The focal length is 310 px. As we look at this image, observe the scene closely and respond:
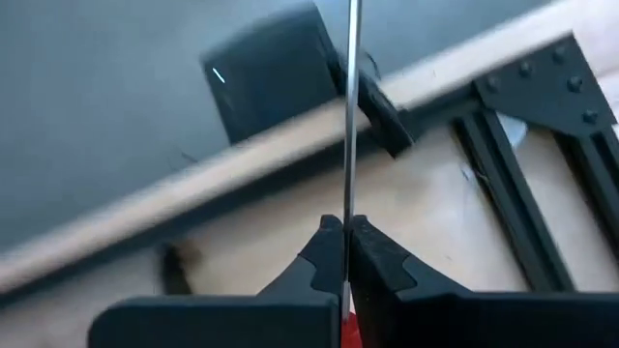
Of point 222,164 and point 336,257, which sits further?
point 222,164

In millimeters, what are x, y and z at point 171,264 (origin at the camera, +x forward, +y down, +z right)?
(240, 69, -111)

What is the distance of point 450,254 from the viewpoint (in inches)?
8.10

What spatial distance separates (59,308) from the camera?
0.257 meters

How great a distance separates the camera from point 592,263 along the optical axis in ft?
0.612

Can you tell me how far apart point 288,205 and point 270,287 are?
163 millimetres

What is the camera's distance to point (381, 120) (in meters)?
0.182

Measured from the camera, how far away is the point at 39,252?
237 millimetres

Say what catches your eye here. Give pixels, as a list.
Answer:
- thin silver shaft (352, 106)

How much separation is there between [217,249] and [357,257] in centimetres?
17.3

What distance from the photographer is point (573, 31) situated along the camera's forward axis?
16.7cm

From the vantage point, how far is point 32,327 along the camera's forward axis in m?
0.261

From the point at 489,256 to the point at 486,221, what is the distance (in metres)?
0.023

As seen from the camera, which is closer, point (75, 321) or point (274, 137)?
point (274, 137)

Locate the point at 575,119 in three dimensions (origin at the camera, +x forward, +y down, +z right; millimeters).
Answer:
(168, -30, 141)

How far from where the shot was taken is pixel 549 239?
0.184m
